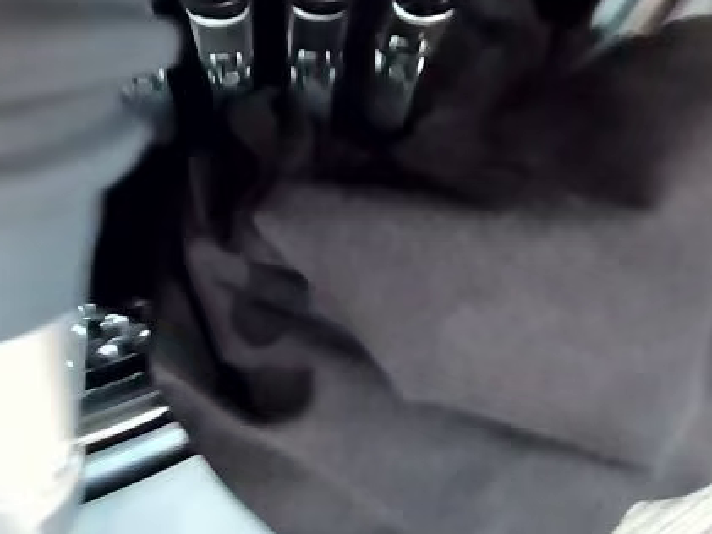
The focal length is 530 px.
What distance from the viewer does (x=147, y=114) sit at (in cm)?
8.7

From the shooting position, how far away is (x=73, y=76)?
4.3 centimetres

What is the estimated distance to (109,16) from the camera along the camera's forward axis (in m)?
0.044

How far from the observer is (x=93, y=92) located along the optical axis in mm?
45

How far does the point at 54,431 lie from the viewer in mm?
66

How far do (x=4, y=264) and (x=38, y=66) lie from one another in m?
0.019

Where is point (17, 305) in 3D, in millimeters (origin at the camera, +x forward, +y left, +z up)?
(51, 35, -4)

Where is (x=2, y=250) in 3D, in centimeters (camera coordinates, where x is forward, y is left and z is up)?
(4.6, 3.3, 0.2)

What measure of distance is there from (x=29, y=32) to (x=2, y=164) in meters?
0.011

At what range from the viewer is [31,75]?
3.9 cm

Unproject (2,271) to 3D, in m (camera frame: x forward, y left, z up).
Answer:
(0.047, 0.034, 0.000)

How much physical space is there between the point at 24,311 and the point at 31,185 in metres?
0.015

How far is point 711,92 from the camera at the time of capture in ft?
0.332

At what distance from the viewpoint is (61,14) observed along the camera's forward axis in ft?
0.129

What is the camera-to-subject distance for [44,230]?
0.048 metres
